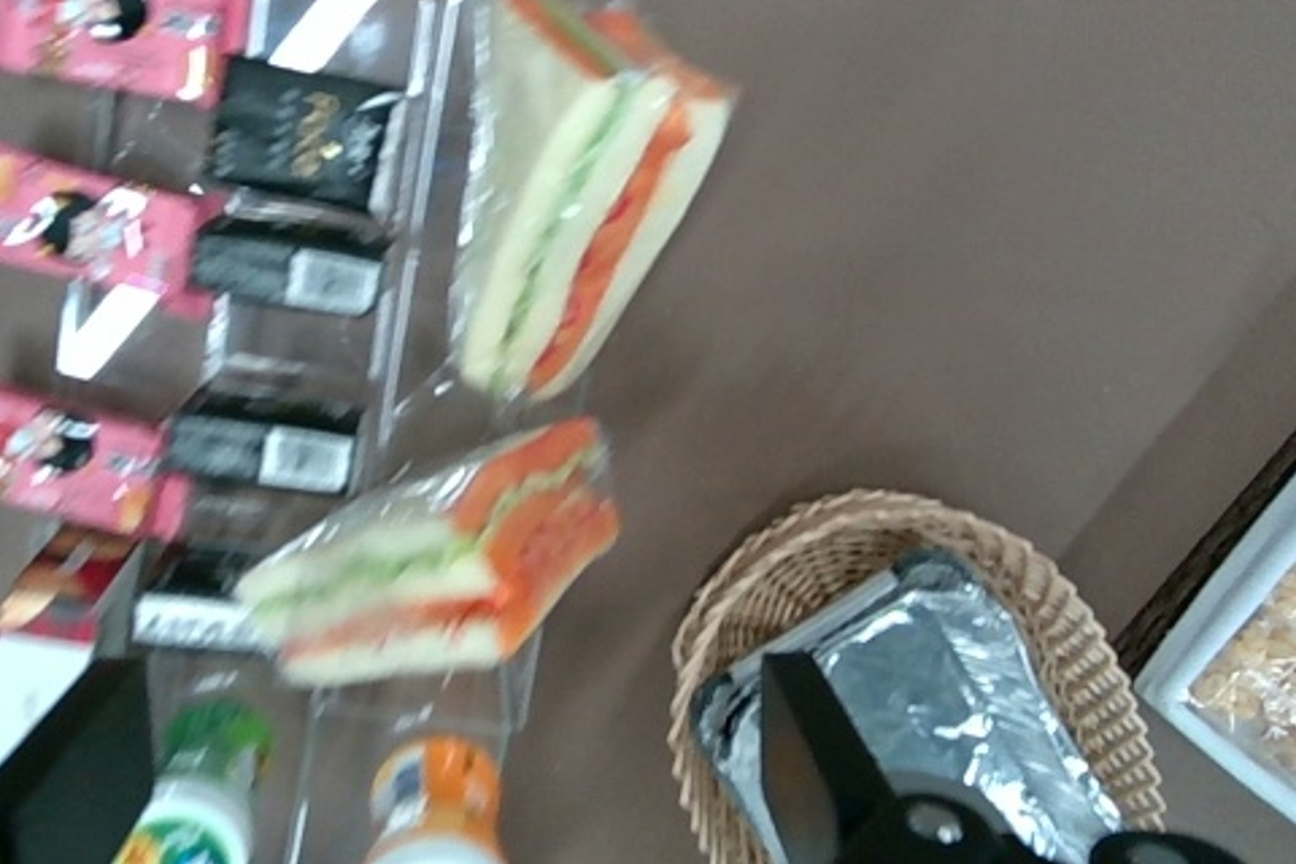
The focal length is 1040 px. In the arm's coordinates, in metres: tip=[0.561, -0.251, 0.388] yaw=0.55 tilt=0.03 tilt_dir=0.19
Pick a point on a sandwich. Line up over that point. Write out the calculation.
Sandwich: at (600, 128)
Spot straight below the gripper: (487, 373)
Error right in the image ~ 0.035 m
Error up in the image ~ 0.082 m
Image right, in the arm's axes = (cos(yaw), sin(yaw)) = (cos(0.55), sin(0.55)) = (0.853, 0.523)
Image up, in the arm's axes = (-sin(yaw), cos(yaw)) = (-0.523, 0.853)
Move = error right * image right + error up * image up = 0.035 * (0.853, 0.523) + 0.082 * (-0.523, 0.853) = (-0.013, 0.088) m
Target = tip + move = (0.561, -0.251) + (-0.013, 0.088) = (0.548, -0.163) m
Distance to move = sqrt((-0.013)**2 + 0.088**2) = 0.089 m
Lined up before moving (within 0.02 m)? 0.089 >= 0.02, so no
